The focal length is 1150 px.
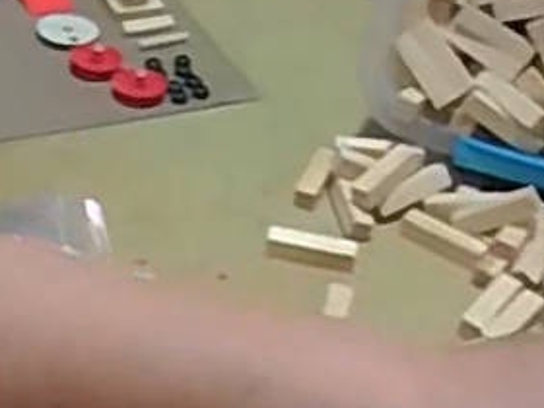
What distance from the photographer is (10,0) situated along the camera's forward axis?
0.692m

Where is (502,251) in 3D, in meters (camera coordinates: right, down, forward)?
(0.105, 0.022, 0.530)

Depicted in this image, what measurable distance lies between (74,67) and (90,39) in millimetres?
32

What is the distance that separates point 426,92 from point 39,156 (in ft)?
0.637

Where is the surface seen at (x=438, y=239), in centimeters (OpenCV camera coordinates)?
(7.7, 1.7, 53.9)

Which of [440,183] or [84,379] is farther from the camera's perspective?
[440,183]

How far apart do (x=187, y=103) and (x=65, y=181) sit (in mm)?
96

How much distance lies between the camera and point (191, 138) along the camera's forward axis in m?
0.593

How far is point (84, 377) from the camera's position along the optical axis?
31.0 centimetres

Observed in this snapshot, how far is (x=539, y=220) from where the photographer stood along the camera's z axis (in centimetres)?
53.0

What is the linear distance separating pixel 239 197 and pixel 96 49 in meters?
0.148

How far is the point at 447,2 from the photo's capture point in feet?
1.855

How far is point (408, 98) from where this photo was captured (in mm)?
561

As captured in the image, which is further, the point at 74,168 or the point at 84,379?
the point at 74,168

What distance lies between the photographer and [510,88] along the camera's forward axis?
0.553 meters

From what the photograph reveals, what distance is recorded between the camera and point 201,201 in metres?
0.549

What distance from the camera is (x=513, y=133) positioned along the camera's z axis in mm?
549

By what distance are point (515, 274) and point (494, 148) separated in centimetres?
6.8

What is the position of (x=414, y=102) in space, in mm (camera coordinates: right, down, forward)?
(70, -50, 561)

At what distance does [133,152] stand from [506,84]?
0.187 metres
